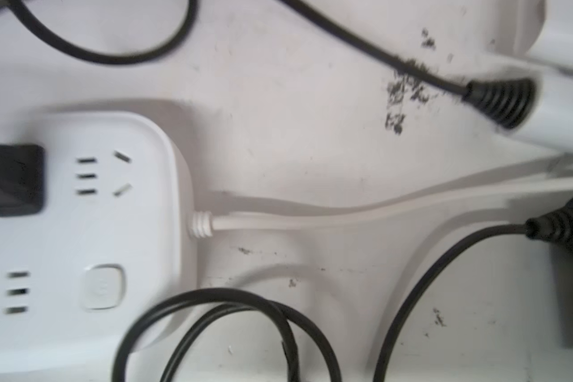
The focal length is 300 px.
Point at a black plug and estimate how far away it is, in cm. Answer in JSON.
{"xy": [0, 172], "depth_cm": 10.6}
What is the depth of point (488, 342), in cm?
15.6
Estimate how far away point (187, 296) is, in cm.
12.2
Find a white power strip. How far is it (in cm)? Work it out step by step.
Location: (36, 289)
Endpoints: (46, 115), (61, 365)
Span in pixels = √((61 - 46)² + (365 - 115)²) = 250 px
Real span ≈ 9.6 cm
Depth = focal length · real span / span in pixels = 300 · 9.6 / 250 = 11.5 cm
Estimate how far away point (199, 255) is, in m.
0.15
